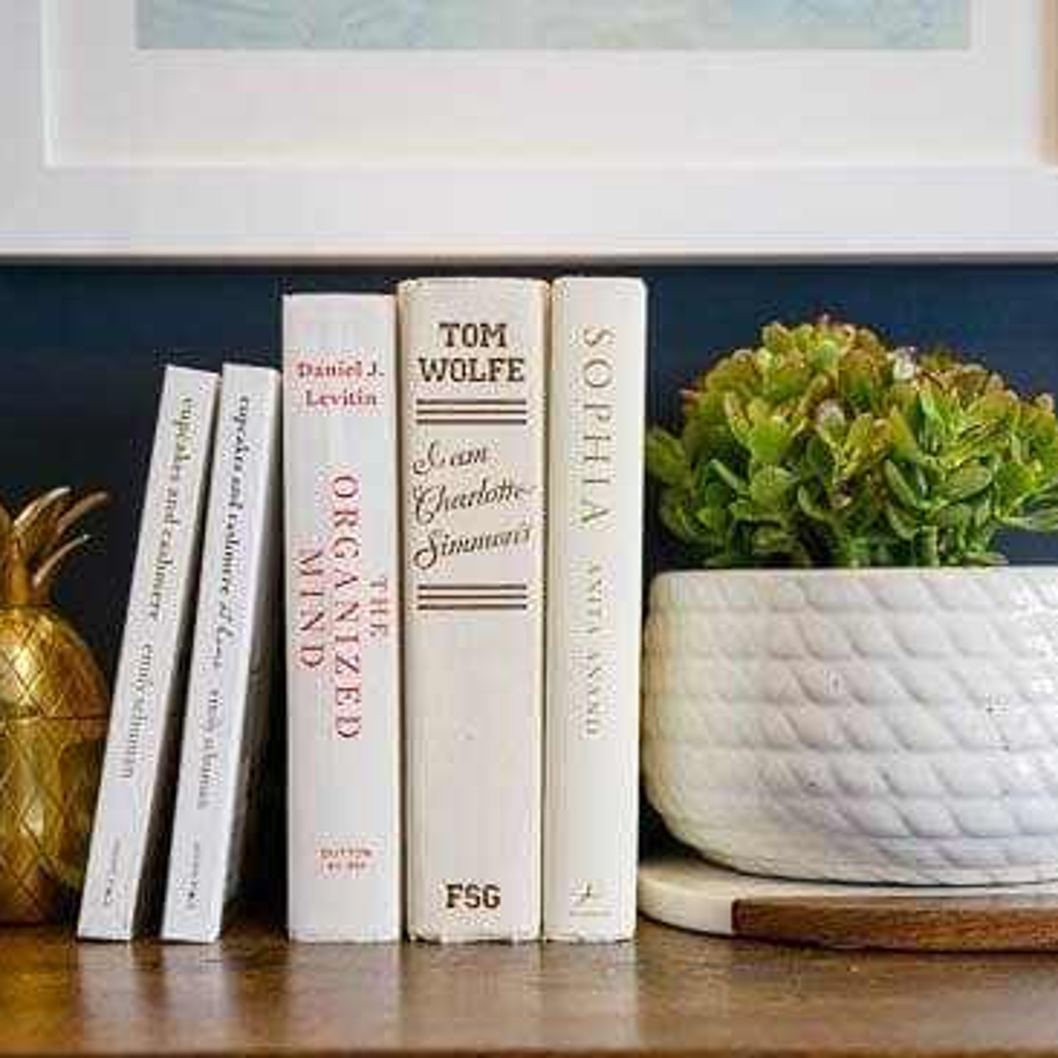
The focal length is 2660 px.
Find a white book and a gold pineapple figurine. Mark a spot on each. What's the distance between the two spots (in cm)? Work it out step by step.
White book: at (475, 602), depth ≈ 97.2 cm
Gold pineapple figurine: at (7, 721), depth ≈ 99.9 cm
Difference in the image plane ≈ 18.2 cm
Depth difference = 99.9 - 97.2 = 2.7 cm
Total distance = √(difference in the image plane² + depth difference²) = √(18.2² + 2.7²) = 18.4 cm
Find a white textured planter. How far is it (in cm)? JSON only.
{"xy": [909, 718], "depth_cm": 96.3}
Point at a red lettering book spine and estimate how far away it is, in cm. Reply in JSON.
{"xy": [339, 620], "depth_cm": 97.0}
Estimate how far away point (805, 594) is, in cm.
97.4
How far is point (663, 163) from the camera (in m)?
1.108
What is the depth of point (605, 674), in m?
0.973
